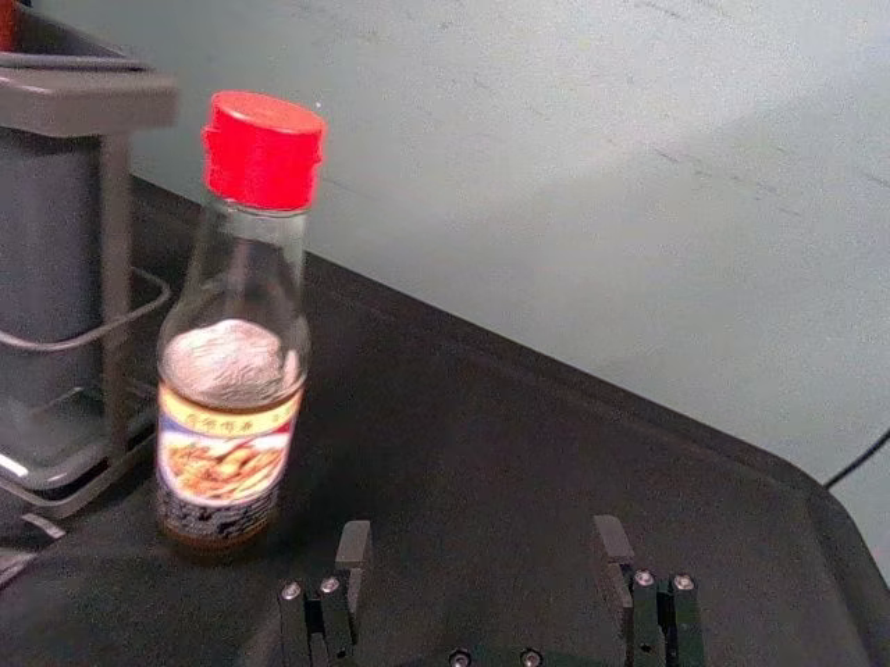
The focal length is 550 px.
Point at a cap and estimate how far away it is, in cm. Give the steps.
Location: (260, 138)
Edge pixels: (203, 138), (317, 163)
Span in pixels = sqrt((317 - 203)**2 + (163 - 138)**2) = 117 px
Actual span ~ 2.9 cm
Depth = focal length * actual span / span in pixels = 550 * 2.9 / 117 = 13.6 cm
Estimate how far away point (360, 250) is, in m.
0.785
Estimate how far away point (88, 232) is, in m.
0.178
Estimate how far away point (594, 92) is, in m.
0.610
